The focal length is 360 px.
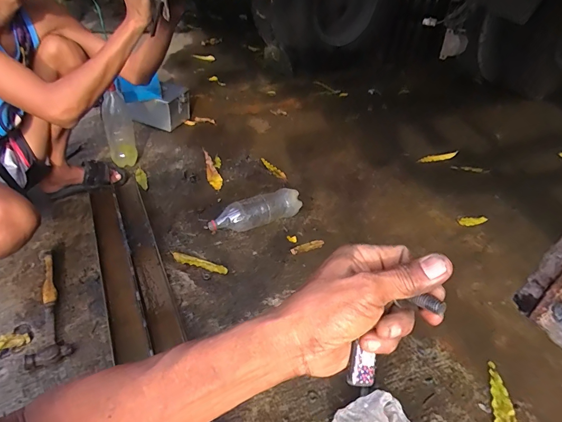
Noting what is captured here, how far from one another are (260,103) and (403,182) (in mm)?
798

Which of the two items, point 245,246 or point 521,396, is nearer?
point 521,396

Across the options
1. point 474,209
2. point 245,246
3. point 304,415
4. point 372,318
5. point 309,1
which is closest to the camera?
point 372,318

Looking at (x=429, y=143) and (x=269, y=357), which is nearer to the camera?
(x=269, y=357)

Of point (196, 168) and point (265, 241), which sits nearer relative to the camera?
point (265, 241)

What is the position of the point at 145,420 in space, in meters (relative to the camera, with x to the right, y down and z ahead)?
(-0.103, 0.158, 0.263)

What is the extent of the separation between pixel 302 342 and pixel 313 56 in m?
1.88

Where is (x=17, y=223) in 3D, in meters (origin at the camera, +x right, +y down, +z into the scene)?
(-0.505, 0.024, 0.650)

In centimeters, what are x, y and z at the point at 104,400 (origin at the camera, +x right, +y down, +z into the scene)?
(-13.6, 14.6, 26.6)

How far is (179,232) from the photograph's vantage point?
104.5cm

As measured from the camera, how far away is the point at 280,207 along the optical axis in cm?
110.1

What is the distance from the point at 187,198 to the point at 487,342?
3.011 feet

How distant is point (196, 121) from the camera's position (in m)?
1.51

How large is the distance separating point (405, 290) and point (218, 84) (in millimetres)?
1801

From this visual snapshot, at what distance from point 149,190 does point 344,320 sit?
104.1cm

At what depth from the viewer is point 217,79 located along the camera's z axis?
1.87 meters

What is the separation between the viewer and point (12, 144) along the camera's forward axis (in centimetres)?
85.5

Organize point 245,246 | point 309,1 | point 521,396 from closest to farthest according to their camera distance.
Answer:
point 521,396, point 245,246, point 309,1

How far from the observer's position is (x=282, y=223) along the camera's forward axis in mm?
1115

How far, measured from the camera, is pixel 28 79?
0.63 meters

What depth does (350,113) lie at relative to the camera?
5.555ft

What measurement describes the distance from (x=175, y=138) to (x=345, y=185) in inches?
27.71

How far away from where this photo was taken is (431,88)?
6.857ft
